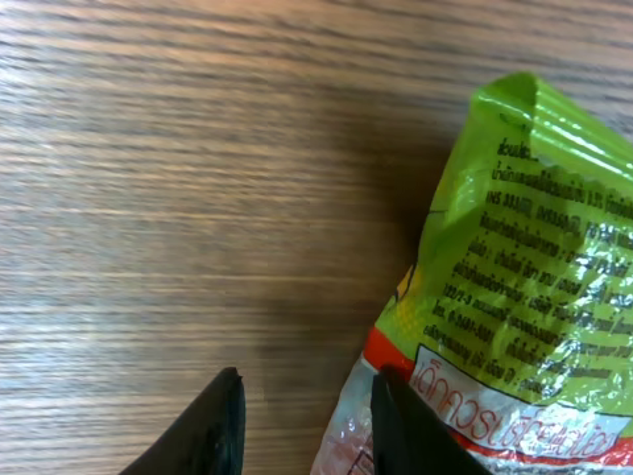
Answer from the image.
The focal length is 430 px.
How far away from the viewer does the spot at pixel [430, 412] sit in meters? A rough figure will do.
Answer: 0.07
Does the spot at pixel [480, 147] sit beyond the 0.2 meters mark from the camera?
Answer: Nope
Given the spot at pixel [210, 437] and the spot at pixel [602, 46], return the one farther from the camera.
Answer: spot at pixel [602, 46]
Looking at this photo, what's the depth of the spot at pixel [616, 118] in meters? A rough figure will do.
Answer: 0.11
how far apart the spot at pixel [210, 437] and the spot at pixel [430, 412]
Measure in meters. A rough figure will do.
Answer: 0.04
